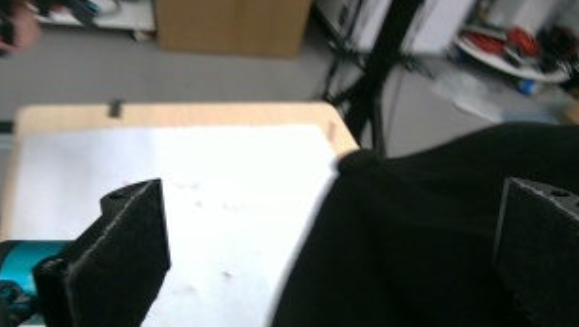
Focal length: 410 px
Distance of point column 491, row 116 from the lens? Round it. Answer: Around 244 centimeters.
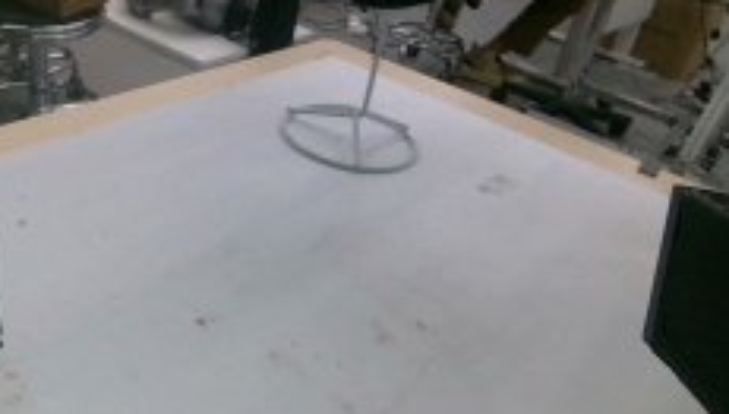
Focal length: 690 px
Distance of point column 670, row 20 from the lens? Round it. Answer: Around 371 centimeters.
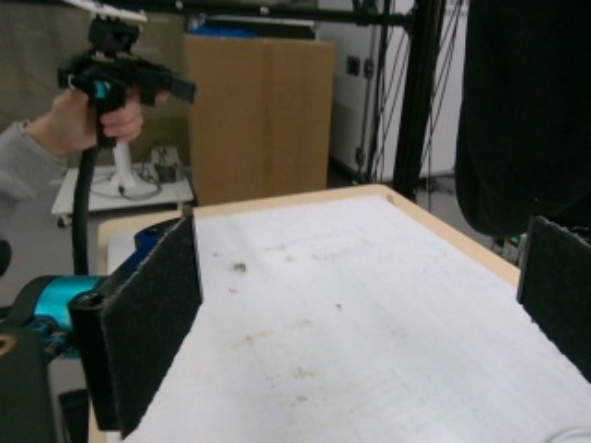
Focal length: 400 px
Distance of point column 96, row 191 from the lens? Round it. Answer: Around 227 centimeters.
